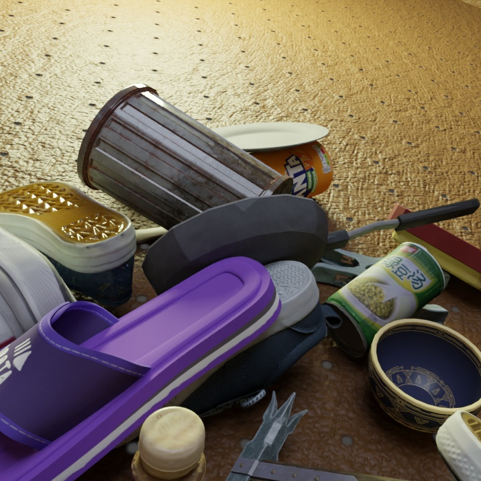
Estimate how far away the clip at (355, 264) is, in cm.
69.3
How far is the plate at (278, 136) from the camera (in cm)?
80.8
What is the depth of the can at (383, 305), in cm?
62.9
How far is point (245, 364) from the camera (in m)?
0.470
